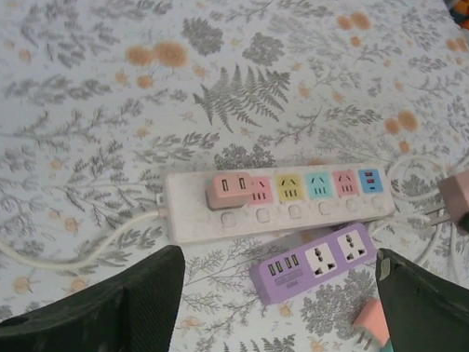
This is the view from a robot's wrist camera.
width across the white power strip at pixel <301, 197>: 77mm
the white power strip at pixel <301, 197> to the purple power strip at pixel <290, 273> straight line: 95mm
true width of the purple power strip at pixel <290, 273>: 49mm
